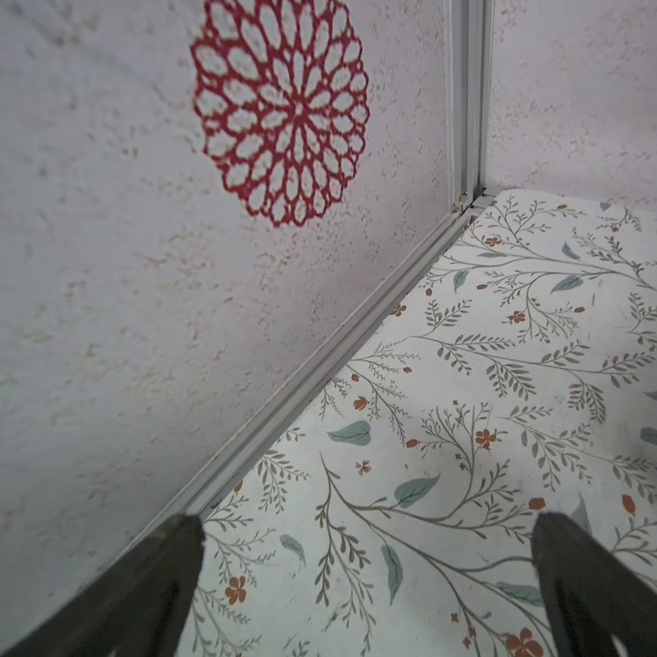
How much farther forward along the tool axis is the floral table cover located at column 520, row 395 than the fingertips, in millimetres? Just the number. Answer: 156
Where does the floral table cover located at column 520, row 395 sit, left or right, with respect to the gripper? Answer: right
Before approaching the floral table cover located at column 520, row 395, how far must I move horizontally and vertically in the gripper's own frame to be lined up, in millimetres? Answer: right by 105, down by 77
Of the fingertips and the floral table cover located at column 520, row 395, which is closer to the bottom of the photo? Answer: the fingertips
